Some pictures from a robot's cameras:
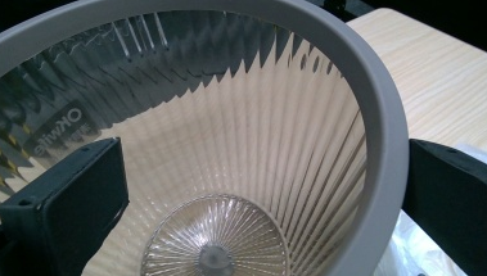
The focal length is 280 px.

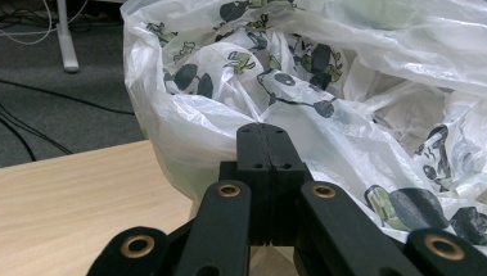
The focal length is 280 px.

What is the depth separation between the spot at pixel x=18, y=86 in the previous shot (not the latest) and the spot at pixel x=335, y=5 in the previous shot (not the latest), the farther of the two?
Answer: My estimate is 143.0 centimeters.
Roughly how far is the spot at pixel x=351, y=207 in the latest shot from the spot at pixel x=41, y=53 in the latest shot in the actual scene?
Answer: roughly 188.5 centimeters
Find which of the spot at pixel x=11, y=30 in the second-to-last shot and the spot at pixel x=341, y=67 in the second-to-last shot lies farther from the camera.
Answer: The spot at pixel x=11, y=30 in the second-to-last shot is the more distant one.
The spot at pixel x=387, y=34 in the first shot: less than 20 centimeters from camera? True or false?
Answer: False
